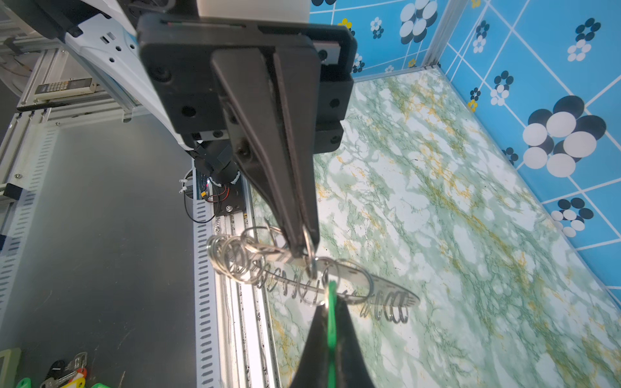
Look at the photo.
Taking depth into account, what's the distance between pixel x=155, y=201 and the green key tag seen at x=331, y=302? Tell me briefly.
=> Best guess: 57.8cm.
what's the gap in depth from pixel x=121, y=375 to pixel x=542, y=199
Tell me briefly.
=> By about 16.2cm.
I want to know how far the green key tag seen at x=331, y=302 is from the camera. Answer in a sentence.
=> The green key tag seen at x=331, y=302 sits about 8.8cm away.
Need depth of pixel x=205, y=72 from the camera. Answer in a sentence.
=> It's roughly 10.1cm from the lens.
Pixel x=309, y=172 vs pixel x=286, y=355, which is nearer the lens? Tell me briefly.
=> Should be pixel x=309, y=172.
